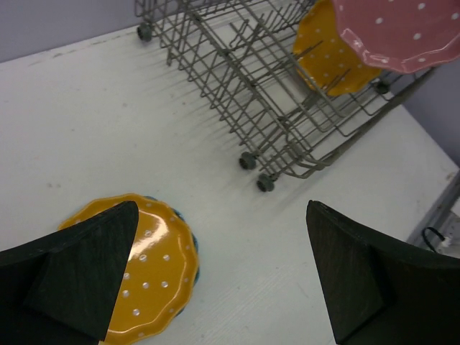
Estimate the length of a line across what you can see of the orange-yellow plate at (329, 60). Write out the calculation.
Real span ~ 19.0 cm
Edges: (304, 17), (357, 90)
Span in the image = sqrt((357 - 304)**2 + (90 - 17)**2) = 90 px
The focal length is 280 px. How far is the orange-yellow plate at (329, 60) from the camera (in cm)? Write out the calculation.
Depth = focal length * real span / span in the image = 280 * 19.0 / 90 = 59.1 cm
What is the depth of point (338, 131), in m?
0.630
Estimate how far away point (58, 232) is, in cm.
9.9
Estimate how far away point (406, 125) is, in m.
0.715
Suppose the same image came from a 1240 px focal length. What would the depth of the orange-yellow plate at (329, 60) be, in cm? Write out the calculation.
Depth = focal length * real span / span in the image = 1240 * 19.0 / 90 = 261.8 cm
